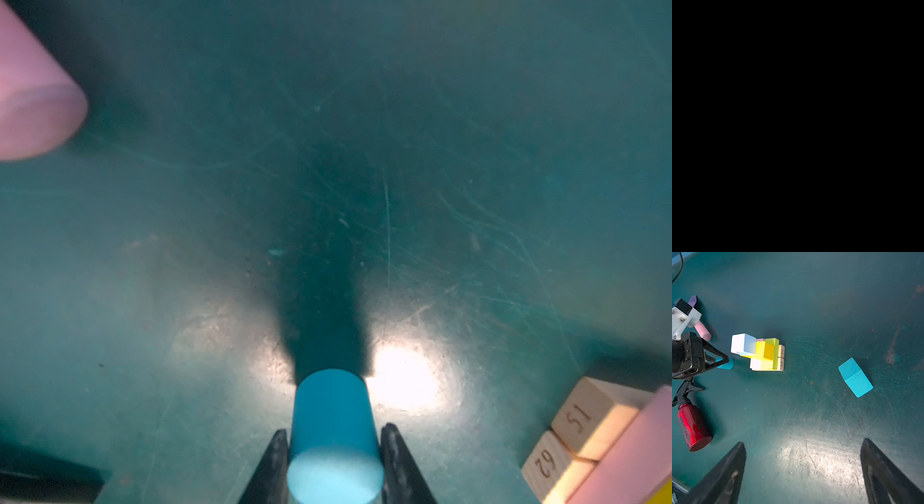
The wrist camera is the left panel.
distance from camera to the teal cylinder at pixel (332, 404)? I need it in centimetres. About 9.3 cm from the camera.
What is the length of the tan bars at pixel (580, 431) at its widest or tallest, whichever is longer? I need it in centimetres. I'd put the tan bars at pixel (580, 431) at 3.0 cm.
